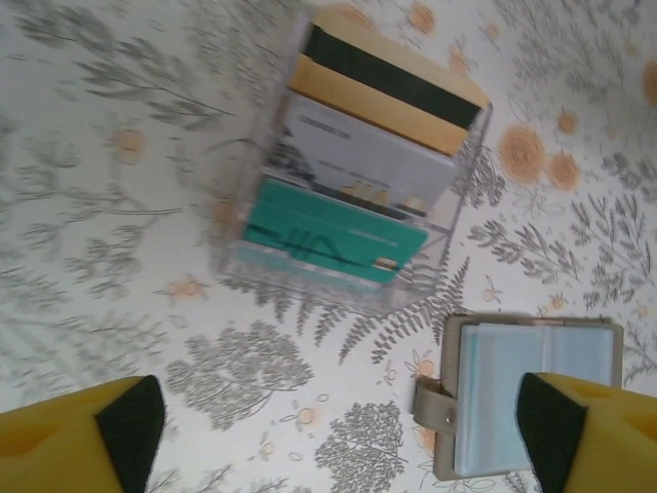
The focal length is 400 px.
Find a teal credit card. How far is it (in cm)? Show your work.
Location: (322, 231)
Endpoints: (254, 208), (408, 260)
Apparent size = sqrt((408 - 254)**2 + (260 - 208)**2) = 163 px
True size ~ 8.4 cm
Distance = focal length * true size / apparent size = 400 * 8.4 / 163 = 20.6 cm
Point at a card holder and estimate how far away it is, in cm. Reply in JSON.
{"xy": [489, 349], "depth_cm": 25.5}
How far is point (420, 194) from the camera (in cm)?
20.3
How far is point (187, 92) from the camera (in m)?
0.207
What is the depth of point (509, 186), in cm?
28.0
